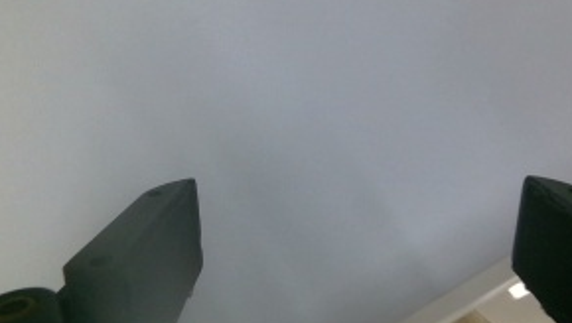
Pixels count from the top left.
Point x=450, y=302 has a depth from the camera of 221 mm.
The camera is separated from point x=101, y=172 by 258 mm.
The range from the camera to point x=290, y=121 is 241 mm.
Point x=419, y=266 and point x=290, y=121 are 107 mm apart.
